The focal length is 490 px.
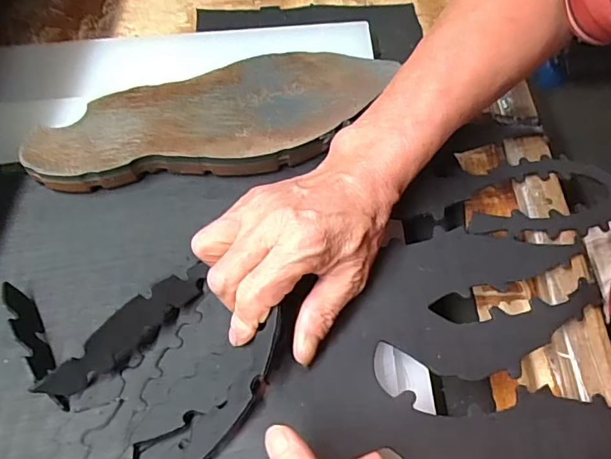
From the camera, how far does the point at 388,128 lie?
331 mm

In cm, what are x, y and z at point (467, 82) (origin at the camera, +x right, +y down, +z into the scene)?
(10.9, -9.8, 32.8)

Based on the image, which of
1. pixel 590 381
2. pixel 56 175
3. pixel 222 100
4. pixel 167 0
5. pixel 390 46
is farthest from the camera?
pixel 167 0

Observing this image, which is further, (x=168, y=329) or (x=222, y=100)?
(x=222, y=100)

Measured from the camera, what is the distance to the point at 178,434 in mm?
270

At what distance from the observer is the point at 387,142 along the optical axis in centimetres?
32.7

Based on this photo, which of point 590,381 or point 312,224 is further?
point 590,381

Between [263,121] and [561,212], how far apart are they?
243 millimetres

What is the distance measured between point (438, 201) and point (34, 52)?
0.430 meters

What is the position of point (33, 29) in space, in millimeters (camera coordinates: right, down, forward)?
(-306, -225, 552)

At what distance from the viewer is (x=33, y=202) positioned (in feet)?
1.243

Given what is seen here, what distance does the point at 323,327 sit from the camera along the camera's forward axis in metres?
0.290

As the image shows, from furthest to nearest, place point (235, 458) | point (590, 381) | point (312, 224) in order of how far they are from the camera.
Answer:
point (590, 381) > point (312, 224) > point (235, 458)

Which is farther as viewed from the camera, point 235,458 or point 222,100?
point 222,100

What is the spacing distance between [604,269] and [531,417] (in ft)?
0.627

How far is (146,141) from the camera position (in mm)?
375

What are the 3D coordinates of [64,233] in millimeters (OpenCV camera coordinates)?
(-179, 3, 364)

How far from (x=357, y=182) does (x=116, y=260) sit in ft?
0.586

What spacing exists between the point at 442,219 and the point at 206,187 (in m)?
0.180

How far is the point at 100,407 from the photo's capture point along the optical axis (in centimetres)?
28.7

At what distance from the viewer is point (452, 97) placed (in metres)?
0.328

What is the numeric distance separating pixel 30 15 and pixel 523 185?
0.561 metres

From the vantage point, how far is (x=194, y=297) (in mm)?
325
